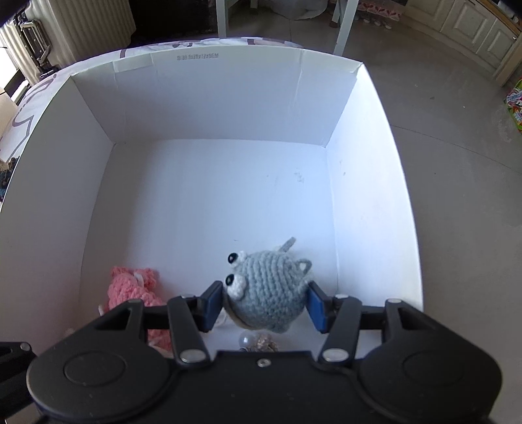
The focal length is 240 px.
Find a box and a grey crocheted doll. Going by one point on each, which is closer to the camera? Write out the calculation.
Box: pixel (167, 158), depth ≈ 23.9 cm
Grey crocheted doll: pixel (265, 290), depth ≈ 11.5 cm
Comparison: 11.5 < 23.9
Answer: grey crocheted doll
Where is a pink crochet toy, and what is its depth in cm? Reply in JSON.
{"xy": [129, 283], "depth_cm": 15.7}
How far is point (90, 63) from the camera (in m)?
0.308
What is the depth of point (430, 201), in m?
0.445
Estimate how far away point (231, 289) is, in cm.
11.7
